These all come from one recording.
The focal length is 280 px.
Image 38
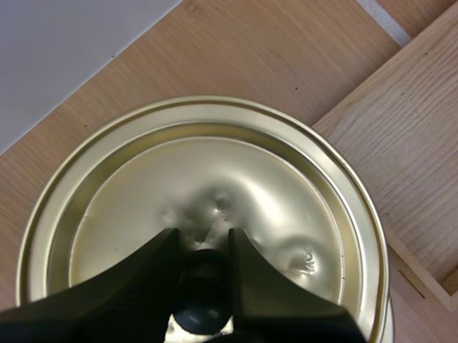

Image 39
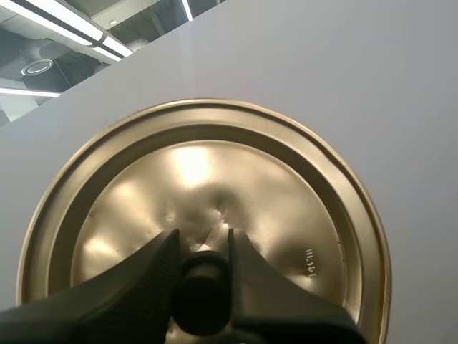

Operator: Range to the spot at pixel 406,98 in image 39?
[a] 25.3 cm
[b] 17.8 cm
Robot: a
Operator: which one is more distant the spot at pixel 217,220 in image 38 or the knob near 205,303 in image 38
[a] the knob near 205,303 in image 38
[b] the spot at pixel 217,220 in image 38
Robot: b
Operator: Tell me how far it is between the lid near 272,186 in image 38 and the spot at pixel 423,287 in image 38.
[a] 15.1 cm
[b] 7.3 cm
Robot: a
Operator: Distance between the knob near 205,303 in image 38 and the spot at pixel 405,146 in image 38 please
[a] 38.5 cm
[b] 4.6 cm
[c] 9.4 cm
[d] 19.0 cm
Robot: d
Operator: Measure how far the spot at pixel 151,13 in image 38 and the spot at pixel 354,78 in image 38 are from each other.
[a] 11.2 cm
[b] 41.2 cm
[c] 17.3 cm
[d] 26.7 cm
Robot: c
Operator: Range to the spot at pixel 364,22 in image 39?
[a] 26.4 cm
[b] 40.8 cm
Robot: a
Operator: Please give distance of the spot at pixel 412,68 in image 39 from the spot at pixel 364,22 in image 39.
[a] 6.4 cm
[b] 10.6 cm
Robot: a
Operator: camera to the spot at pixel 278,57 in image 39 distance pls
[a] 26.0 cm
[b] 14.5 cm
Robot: a
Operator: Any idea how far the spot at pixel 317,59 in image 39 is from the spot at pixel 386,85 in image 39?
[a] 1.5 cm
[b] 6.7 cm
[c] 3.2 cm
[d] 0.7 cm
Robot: b
